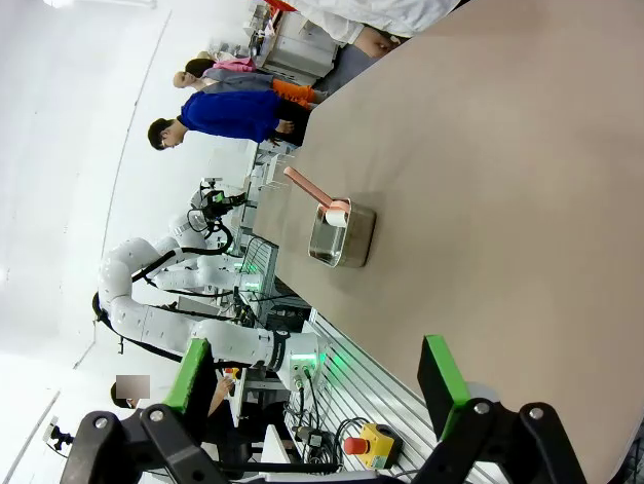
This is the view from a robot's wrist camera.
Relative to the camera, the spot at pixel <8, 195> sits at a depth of 360.7 cm.
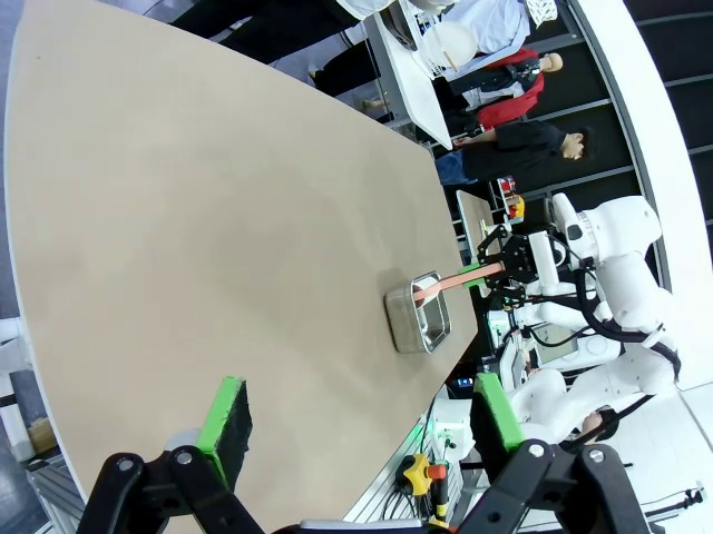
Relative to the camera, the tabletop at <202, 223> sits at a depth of 35.7 cm.
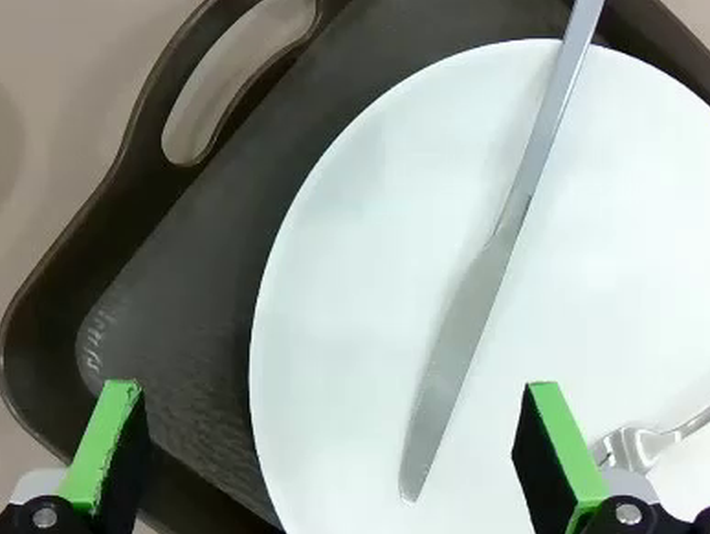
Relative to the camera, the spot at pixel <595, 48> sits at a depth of 25.2 cm.
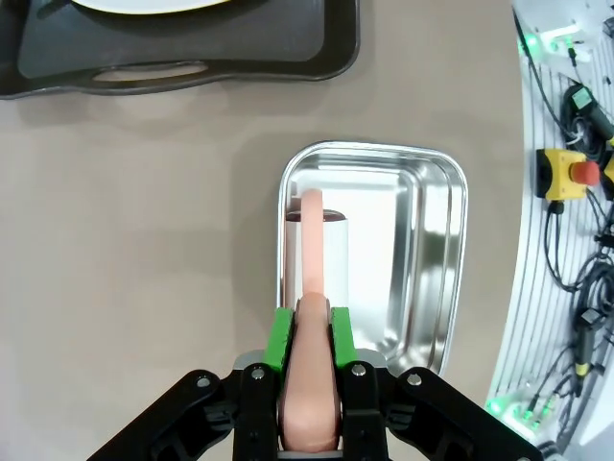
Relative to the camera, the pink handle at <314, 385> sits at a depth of 10.1 cm.
